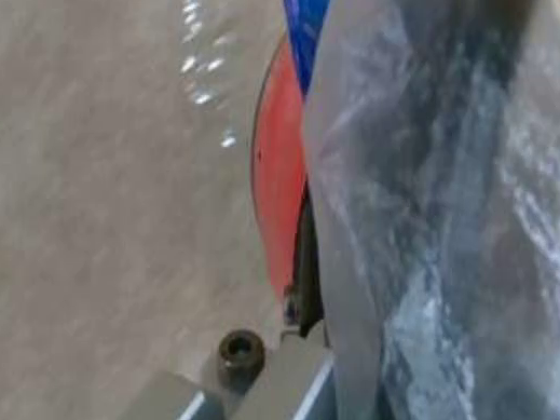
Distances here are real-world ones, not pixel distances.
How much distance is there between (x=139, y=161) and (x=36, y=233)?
0.08 metres

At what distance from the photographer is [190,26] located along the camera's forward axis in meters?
0.44

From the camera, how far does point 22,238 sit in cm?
39.9

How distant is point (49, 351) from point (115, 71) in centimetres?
16.5

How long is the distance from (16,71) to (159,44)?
0.10 m

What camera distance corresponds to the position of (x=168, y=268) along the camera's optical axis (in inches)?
16.74

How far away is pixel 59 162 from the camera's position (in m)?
0.41

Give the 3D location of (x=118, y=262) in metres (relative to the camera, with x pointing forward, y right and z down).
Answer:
(0.415, -0.123, 0.030)

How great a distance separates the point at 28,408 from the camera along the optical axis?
392 mm

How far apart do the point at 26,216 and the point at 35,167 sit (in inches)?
1.08

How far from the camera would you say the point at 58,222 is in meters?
0.41

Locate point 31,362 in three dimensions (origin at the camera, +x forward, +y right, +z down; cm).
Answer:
(39.5, -17.7, 8.2)

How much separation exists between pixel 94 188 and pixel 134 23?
4.11 inches

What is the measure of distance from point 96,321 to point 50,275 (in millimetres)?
41

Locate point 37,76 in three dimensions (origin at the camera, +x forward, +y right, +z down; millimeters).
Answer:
(409, -182, -76)

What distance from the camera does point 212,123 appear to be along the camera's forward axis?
17.42 inches

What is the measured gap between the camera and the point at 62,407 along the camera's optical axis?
39.8 cm

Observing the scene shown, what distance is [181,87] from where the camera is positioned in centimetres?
43.7
